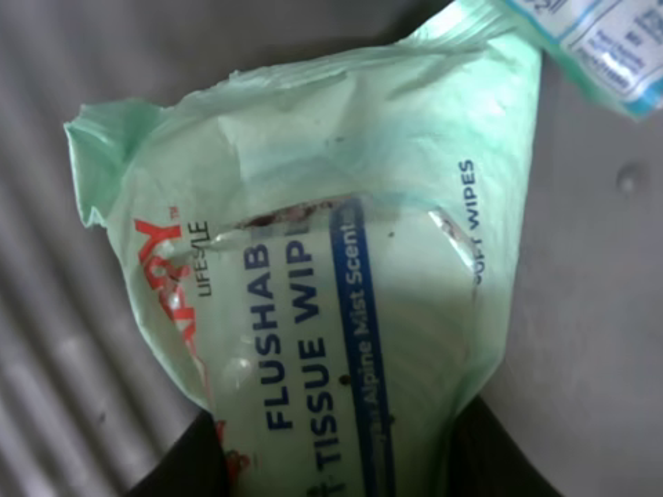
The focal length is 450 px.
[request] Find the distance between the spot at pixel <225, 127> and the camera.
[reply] 7.0 centimeters
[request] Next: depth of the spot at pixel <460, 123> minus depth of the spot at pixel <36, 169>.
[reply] -2.4 centimeters
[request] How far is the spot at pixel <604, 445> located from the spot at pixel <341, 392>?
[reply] 7.2 centimeters
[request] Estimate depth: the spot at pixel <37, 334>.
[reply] 10.1 centimeters
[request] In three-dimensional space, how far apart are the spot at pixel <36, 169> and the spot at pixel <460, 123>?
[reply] 8.6 centimeters
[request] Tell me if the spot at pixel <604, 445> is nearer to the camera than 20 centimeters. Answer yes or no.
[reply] yes
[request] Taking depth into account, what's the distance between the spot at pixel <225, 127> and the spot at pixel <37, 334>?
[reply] 7.0 centimeters
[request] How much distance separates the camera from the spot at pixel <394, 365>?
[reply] 6.5 centimeters
